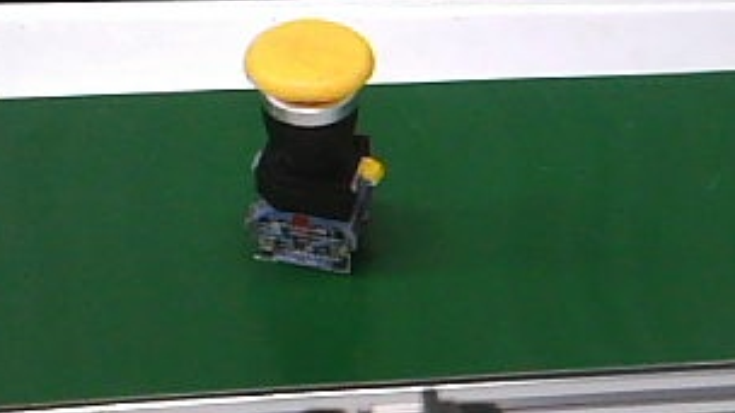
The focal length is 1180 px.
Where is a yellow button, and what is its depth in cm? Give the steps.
Pixel: (303, 64)
Endpoints: (245, 62), (373, 62)
Span in pixels = 373 − 245 = 128 px
Physical span ≈ 3.7 cm
Distance from the camera = focal length × physical span / span in pixels = 1180 × 3.7 / 128 = 34.1 cm
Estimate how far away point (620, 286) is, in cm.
37.9
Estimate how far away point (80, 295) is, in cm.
37.0
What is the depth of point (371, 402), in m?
0.346
